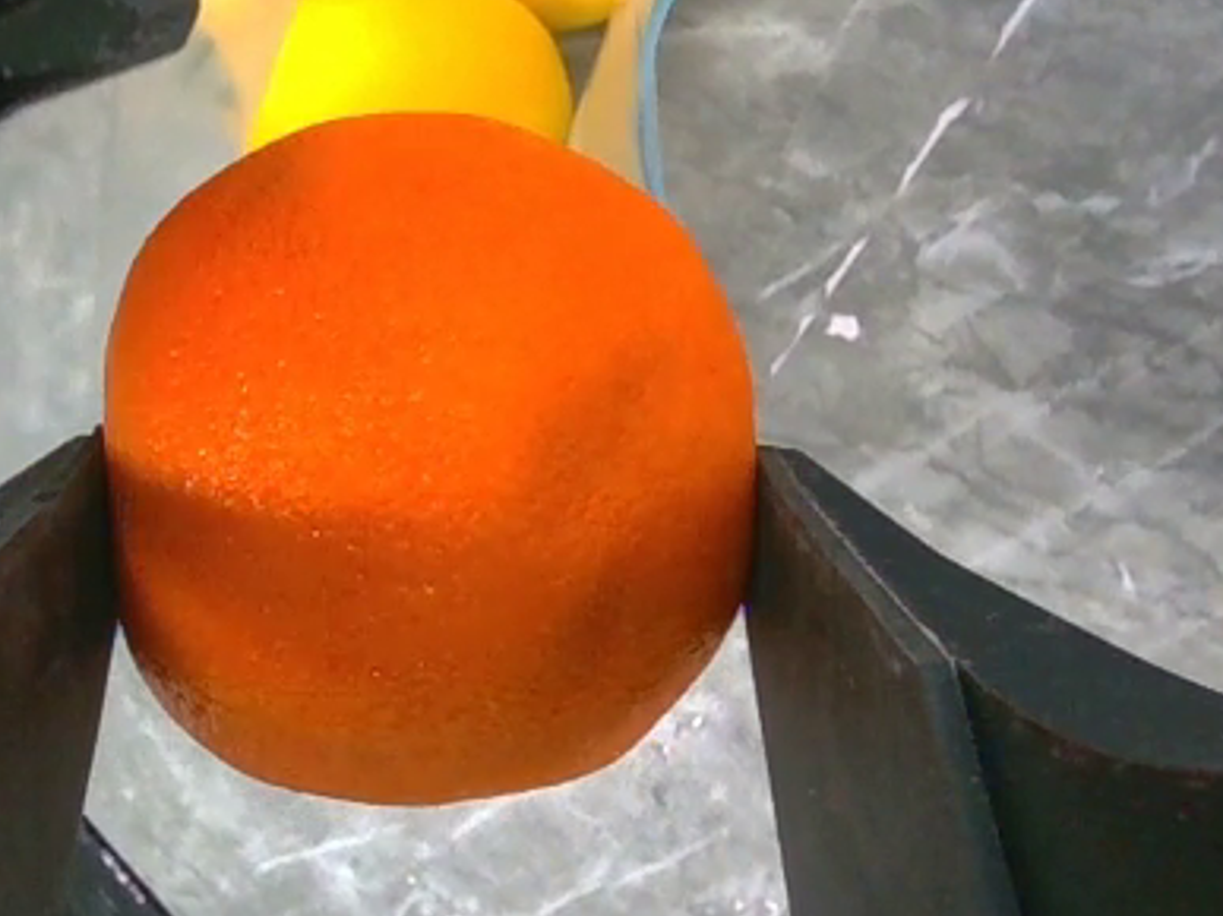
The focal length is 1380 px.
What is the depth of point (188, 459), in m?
0.124
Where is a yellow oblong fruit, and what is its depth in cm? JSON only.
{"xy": [412, 42], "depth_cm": 31.9}
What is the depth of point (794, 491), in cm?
12.5
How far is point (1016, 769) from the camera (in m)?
0.071
